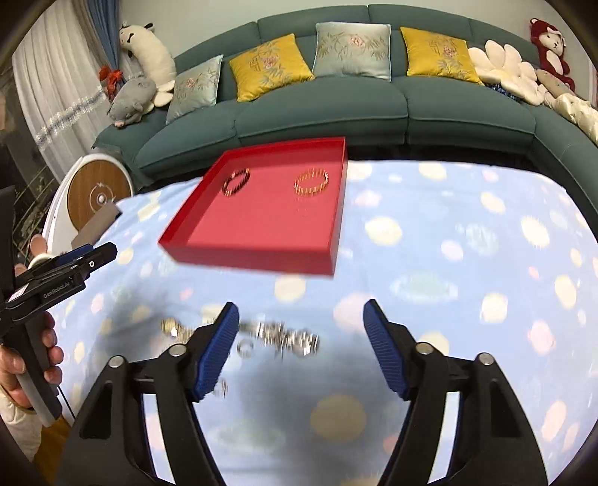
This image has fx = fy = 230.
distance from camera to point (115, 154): 946 millimetres
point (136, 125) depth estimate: 1012 millimetres
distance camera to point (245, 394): 178 millimetres
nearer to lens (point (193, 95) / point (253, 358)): point (253, 358)
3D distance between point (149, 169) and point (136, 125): 341 millimetres
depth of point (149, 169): 1049 millimetres
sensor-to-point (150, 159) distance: 1002 millimetres
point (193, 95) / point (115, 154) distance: 581 millimetres
